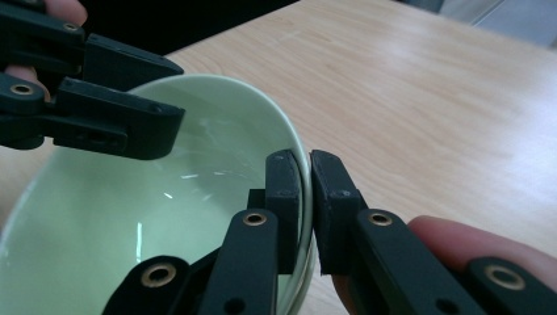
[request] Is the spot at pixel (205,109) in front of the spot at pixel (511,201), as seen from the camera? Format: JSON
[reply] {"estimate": true}
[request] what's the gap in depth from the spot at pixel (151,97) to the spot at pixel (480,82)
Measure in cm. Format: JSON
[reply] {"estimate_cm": 21.6}
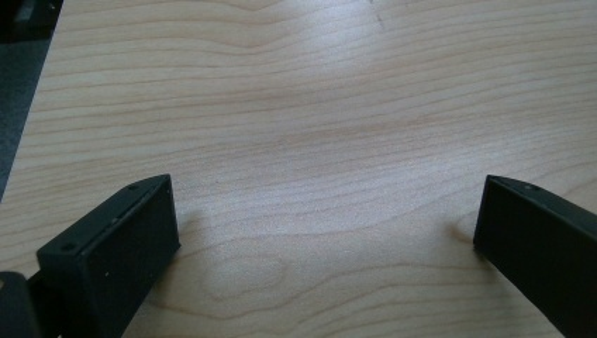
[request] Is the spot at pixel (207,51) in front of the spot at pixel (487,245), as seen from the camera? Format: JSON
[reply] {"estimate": false}
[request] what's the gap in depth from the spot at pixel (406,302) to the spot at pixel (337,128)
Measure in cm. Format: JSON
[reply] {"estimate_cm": 2.6}
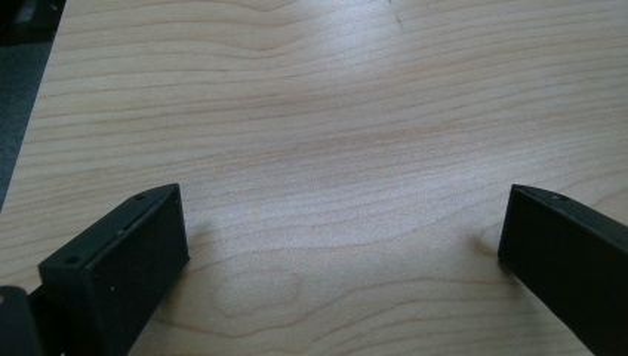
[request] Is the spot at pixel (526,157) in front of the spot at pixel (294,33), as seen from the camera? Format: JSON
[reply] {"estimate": true}
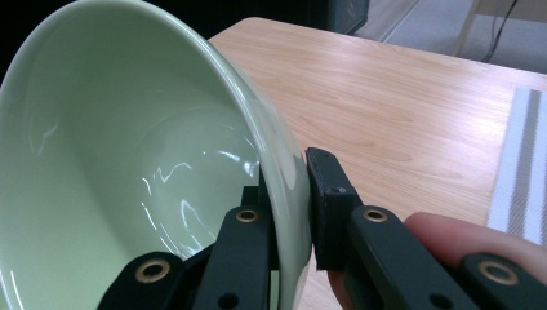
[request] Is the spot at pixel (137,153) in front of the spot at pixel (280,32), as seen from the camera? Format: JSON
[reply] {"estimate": true}
